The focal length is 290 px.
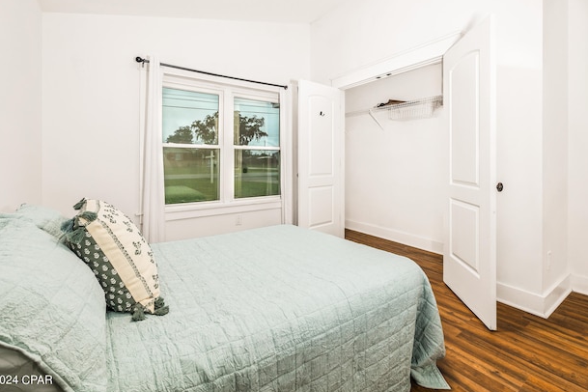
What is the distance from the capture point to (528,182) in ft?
7.31

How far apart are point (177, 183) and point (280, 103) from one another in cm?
169

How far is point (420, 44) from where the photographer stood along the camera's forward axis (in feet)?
9.17

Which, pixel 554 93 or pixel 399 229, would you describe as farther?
pixel 399 229

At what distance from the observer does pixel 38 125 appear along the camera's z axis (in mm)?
2419

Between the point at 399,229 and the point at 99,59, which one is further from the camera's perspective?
the point at 399,229

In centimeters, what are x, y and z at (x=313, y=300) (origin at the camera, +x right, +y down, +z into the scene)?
(7, 41, 113)

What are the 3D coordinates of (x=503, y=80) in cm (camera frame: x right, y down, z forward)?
(169, -93, 234)

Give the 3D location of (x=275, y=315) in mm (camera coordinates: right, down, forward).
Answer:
(-66, 422, 1024)

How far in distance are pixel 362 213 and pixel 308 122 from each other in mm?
2024

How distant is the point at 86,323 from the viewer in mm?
740

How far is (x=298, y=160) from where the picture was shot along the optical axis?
3.64m

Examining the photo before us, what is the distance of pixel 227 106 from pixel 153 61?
3.02ft

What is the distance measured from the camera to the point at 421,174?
3994 mm

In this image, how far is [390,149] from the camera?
437 cm

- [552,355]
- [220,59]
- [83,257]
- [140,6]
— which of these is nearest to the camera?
[83,257]

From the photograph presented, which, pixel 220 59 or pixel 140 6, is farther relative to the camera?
pixel 220 59

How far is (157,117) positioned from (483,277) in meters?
3.26

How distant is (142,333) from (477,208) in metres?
2.28

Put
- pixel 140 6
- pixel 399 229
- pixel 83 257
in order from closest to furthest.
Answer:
pixel 83 257 < pixel 140 6 < pixel 399 229

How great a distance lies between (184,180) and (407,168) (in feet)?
9.94

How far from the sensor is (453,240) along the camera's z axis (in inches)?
102

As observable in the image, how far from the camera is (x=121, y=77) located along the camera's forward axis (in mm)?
2864
